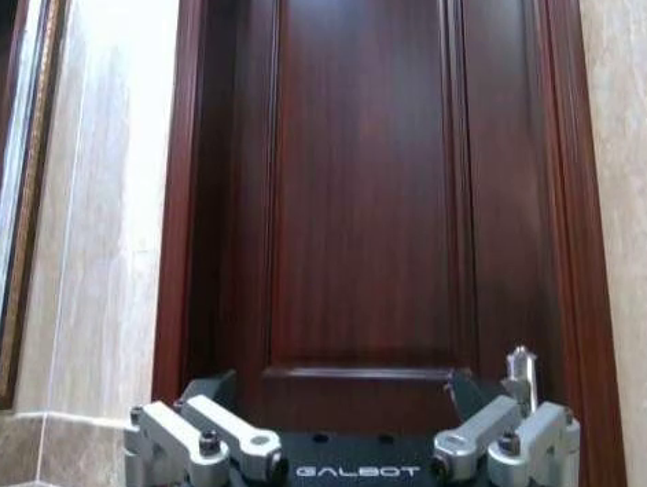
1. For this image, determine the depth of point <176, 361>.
0.852 m.
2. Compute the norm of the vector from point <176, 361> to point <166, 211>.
0.233 m.
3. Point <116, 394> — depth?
0.943 m.
